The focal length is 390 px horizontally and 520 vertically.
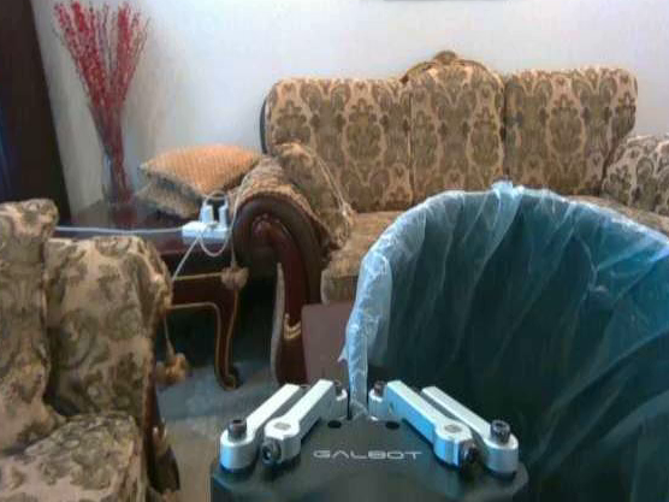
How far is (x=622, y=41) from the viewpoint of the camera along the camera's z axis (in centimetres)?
232.7

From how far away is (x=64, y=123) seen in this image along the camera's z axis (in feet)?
6.816

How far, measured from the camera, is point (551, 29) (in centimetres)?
227.0

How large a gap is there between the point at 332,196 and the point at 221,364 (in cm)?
68.3

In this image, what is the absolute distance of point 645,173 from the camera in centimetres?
188.8

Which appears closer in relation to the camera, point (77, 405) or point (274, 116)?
point (77, 405)

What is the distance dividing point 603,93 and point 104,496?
8.183 ft

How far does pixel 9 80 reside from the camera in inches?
68.74

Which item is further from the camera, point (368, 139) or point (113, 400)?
point (368, 139)

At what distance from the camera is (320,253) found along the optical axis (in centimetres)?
149.6

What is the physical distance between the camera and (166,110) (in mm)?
2123

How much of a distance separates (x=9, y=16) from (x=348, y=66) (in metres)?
1.619

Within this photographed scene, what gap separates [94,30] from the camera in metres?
1.871

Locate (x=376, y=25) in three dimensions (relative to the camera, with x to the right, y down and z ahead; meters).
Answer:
(0.230, -0.943, 2.162)

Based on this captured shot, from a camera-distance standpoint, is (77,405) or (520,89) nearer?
(77,405)

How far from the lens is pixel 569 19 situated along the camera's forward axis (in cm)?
226.7

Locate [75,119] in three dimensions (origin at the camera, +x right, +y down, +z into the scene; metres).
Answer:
(-1.395, -0.530, 2.079)

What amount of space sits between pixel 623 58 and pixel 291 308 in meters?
2.345

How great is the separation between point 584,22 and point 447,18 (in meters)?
0.843

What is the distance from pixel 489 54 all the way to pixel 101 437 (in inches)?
91.28

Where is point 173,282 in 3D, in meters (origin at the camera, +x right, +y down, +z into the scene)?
(-0.619, 0.089, 1.502)
